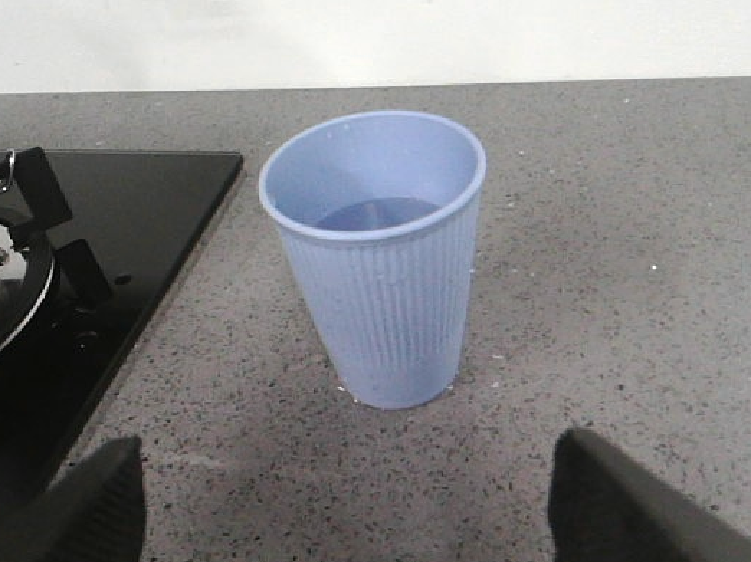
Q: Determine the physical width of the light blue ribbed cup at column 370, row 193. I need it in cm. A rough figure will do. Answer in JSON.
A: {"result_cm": 7}
